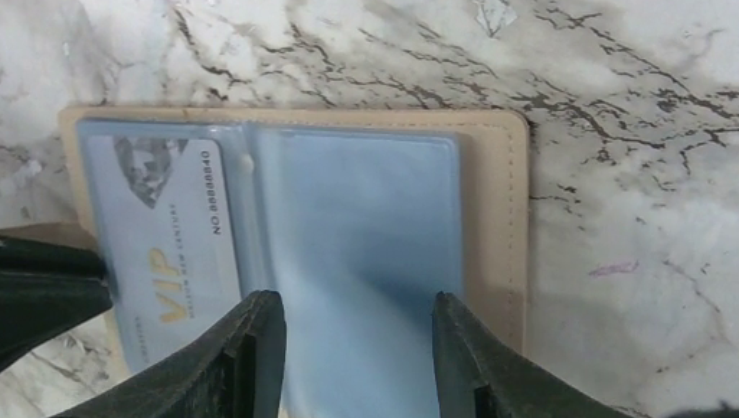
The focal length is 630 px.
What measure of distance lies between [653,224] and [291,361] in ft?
0.367

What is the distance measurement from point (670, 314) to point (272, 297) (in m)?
0.091

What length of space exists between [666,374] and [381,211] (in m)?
0.079

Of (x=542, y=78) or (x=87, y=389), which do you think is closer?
(x=542, y=78)

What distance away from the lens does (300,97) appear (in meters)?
0.170

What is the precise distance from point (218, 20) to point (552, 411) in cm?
14.1

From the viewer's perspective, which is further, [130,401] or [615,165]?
[615,165]

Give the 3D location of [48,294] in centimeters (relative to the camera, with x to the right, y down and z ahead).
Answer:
(-9.9, 2.7, 19.3)

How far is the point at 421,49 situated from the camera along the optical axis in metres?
0.150

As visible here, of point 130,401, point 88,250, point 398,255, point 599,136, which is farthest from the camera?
point 88,250

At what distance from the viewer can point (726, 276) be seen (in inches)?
5.23

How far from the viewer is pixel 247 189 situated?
179 mm

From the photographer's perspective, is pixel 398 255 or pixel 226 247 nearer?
pixel 398 255

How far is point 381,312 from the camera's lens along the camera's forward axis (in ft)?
0.564

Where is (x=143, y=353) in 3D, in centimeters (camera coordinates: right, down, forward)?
(-8.0, 5.1, 21.9)

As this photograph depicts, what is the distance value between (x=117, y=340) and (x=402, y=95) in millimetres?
157

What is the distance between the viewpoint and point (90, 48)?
0.660 ft

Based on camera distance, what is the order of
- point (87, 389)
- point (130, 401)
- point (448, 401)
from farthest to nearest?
point (87, 389), point (448, 401), point (130, 401)

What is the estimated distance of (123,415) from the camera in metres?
0.077

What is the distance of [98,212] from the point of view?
0.684ft

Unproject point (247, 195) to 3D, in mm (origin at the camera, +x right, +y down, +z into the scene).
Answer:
(-35, -4, 180)

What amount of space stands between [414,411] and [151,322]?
95 millimetres

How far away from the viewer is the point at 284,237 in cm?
17.9
